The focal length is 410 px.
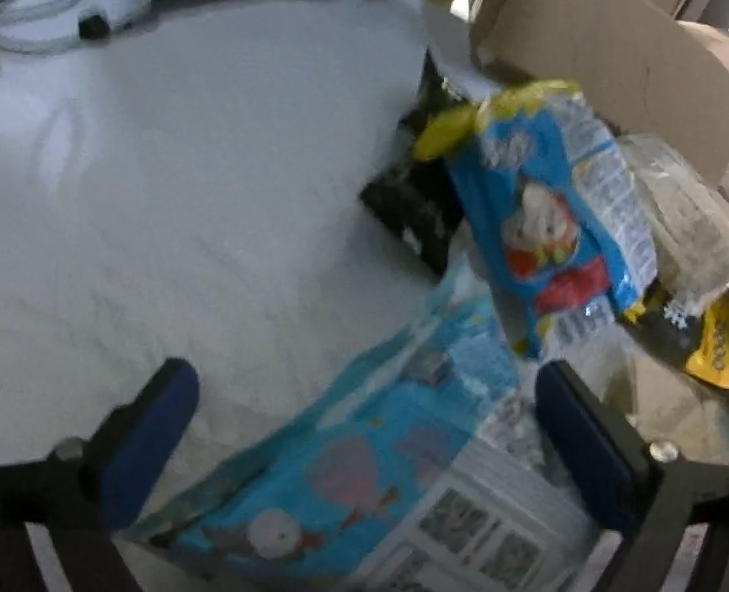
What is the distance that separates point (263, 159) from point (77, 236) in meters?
0.085

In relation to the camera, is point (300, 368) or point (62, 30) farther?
point (62, 30)

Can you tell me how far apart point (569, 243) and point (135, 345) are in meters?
0.150

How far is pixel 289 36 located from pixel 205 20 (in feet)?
0.207

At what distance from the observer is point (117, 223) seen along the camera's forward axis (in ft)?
0.427

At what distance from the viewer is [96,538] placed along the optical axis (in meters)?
0.045

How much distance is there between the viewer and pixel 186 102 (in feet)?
0.565

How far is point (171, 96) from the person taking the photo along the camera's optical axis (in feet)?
0.564

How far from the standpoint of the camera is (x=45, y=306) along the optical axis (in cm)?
10.7

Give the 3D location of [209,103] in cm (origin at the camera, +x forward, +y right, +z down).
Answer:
(17.6, -7.7, -9.4)

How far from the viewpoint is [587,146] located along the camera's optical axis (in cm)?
14.6

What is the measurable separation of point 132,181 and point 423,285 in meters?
0.124

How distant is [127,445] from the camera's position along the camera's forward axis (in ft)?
0.224

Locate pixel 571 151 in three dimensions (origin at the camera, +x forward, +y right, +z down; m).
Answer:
(0.139, 0.082, -0.055)

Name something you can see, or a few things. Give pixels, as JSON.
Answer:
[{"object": "light-blue packet", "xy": [367, 479]}]

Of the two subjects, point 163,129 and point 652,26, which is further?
point 652,26

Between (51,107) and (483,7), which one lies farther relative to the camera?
(483,7)

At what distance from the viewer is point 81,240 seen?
0.401 feet
